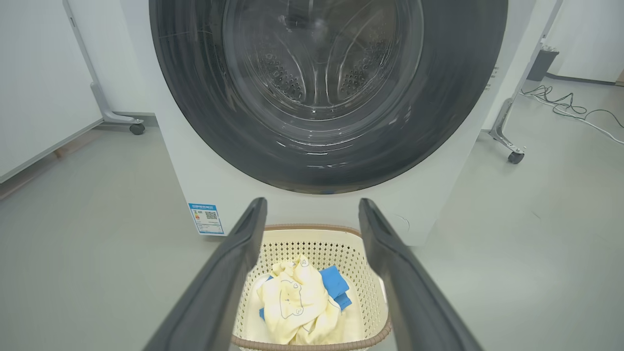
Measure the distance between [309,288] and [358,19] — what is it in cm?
44.9

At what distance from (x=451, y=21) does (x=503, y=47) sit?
0.107m

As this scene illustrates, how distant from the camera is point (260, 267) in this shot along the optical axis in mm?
537

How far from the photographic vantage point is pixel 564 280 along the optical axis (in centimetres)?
56.3

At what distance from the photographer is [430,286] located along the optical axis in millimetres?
63

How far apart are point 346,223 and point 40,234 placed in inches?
33.59

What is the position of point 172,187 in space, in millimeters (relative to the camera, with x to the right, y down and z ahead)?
(-465, 59, 812)

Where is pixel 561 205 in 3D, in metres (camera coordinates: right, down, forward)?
(0.884, 0.123, 0.792)

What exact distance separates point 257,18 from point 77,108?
108.1cm

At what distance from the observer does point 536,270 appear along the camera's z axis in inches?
23.13

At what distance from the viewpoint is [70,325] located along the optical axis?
1.499ft

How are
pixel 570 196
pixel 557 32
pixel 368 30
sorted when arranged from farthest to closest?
pixel 557 32 > pixel 570 196 > pixel 368 30

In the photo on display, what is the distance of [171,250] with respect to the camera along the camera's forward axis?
612 millimetres

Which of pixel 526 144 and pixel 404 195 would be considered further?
pixel 526 144

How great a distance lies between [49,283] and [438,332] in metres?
0.822

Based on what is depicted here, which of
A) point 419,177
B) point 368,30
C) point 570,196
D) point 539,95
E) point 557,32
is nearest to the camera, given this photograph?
point 368,30

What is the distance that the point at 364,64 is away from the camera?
39.4 centimetres

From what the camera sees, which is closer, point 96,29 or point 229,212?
point 229,212

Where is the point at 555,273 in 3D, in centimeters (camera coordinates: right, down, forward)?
(63.7, 26.6, 58.1)

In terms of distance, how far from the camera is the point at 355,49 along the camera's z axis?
1.256 ft

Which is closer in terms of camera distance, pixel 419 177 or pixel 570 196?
pixel 419 177

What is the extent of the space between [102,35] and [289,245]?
115.8cm

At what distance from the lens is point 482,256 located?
62.2cm
